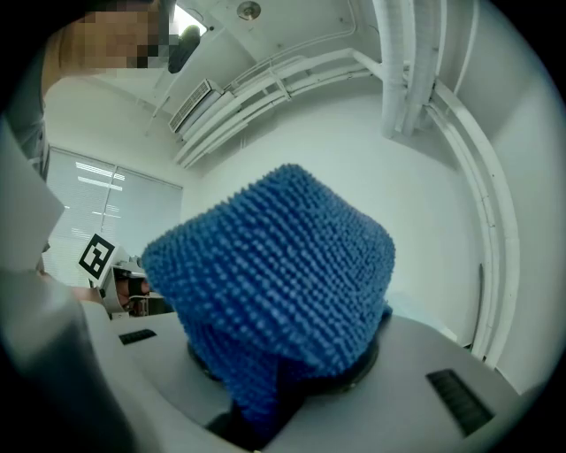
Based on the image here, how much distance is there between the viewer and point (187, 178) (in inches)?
75.18

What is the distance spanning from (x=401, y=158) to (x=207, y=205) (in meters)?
2.380

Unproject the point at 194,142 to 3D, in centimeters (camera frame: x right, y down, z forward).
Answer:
(-124.2, -113.9, 146.7)

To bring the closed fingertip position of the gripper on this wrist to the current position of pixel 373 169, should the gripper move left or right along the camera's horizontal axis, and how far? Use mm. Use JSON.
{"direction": "right", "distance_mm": 728}

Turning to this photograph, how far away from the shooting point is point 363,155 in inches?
37.70

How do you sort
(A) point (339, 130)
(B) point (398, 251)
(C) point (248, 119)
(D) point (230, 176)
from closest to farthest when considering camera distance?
(B) point (398, 251) → (A) point (339, 130) → (C) point (248, 119) → (D) point (230, 176)

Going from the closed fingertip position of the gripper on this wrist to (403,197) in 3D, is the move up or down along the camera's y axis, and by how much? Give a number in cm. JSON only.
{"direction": "up", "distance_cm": 25.7}

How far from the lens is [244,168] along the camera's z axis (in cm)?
158.3

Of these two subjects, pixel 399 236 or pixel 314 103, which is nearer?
pixel 399 236

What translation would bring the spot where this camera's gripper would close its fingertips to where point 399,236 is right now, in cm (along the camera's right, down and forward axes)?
(82.5, 2.8, 66.8)

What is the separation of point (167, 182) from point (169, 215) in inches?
19.94

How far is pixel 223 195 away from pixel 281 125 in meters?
1.184

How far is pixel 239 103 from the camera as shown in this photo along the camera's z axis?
3.663 feet

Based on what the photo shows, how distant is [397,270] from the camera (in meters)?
0.746

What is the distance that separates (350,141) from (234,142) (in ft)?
5.411

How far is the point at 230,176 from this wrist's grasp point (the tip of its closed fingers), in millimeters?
1887

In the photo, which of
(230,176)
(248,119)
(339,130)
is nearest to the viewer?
(339,130)

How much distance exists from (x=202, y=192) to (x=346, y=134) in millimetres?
2204

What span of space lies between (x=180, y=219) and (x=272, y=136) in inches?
69.07

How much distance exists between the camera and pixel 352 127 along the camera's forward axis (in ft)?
3.348

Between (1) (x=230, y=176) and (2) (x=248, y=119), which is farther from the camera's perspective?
(1) (x=230, y=176)

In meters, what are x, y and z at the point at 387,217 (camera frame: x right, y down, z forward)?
(0.757, -0.059, 0.831)

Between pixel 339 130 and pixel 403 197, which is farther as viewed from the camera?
pixel 339 130

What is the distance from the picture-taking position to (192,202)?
193.4 cm

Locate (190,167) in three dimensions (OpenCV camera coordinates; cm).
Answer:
(-164.9, -101.7, 196.9)

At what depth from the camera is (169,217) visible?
5.115 feet

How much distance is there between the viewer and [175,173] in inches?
67.32
